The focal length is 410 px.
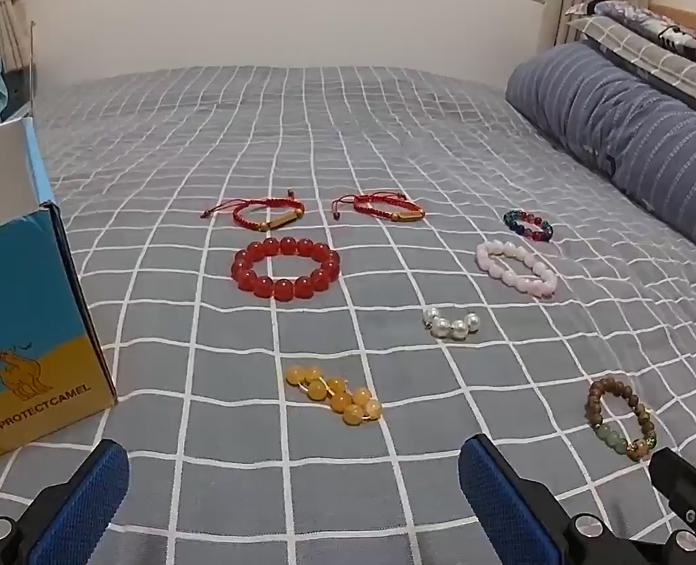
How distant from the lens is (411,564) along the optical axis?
0.13m

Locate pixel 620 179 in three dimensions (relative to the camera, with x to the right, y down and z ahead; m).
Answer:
(0.564, -0.226, 0.690)

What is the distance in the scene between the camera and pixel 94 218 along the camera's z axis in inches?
13.47

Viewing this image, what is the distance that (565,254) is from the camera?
1.263ft

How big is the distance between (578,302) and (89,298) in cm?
38.0

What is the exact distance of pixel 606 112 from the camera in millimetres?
696

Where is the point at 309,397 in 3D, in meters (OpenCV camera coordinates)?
(-0.019, 0.059, 0.206)

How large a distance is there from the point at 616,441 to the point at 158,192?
18.30 inches

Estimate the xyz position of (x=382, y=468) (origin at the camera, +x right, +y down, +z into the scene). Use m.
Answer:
(0.017, 0.083, 0.171)

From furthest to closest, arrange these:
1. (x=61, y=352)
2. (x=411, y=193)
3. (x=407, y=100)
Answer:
(x=407, y=100), (x=411, y=193), (x=61, y=352)

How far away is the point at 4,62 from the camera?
76.8cm

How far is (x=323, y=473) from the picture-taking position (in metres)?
0.17

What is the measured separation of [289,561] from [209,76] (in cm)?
115.6

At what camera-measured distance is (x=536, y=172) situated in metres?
0.66

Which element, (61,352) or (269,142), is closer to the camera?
(61,352)

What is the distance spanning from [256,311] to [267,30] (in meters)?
1.13

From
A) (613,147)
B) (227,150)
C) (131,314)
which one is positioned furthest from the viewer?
(613,147)

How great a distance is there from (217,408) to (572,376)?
8.60 inches

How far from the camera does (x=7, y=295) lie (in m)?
0.12

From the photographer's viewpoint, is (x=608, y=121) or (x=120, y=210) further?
(x=608, y=121)

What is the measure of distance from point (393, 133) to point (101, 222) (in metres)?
0.57

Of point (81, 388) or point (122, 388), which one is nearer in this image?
point (81, 388)

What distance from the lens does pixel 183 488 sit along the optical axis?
15.0cm
